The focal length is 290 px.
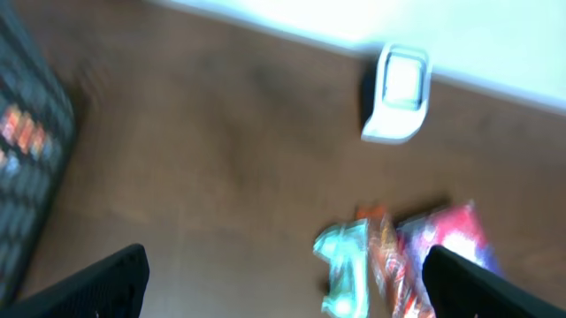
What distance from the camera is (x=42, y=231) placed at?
1.079 feet

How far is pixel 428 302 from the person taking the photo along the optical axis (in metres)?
0.37

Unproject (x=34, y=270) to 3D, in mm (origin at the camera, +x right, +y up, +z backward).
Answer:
(-283, -126, -321)

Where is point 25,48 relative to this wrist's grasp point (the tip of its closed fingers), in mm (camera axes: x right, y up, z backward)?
(-211, 124, -136)

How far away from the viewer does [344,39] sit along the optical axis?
1.676 feet

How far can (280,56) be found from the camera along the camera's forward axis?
0.48 meters

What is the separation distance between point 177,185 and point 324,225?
0.699 feet

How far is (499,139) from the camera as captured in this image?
21.67 inches

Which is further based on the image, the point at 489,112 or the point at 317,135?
the point at 489,112

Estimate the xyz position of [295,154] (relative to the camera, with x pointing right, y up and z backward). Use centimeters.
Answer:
(1.7, 0.8, -44.0)

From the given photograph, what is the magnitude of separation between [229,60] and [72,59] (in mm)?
220

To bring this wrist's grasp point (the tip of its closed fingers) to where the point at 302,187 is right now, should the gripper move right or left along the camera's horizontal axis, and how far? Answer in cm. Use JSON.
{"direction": "right", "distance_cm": 2.6}

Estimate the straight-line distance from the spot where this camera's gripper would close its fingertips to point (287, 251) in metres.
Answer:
0.31

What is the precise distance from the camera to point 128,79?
413mm

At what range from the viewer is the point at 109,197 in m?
0.36

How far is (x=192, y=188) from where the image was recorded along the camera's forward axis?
389 mm

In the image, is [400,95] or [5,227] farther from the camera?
[400,95]

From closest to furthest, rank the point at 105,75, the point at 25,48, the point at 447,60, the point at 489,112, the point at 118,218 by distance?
the point at 25,48, the point at 118,218, the point at 105,75, the point at 447,60, the point at 489,112

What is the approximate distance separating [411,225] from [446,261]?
0.36 metres

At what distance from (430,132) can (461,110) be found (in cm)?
9.5

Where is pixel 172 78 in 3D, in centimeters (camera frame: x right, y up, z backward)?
(-16.9, 12.2, -42.9)

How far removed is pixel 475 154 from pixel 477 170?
1.22 inches

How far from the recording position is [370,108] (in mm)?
493

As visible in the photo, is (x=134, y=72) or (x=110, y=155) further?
(x=134, y=72)

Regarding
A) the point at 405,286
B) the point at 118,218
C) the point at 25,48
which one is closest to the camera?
the point at 25,48

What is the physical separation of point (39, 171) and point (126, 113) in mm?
141

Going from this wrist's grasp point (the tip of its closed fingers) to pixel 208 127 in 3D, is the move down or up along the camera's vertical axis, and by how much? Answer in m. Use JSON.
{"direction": "up", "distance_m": 0.080}
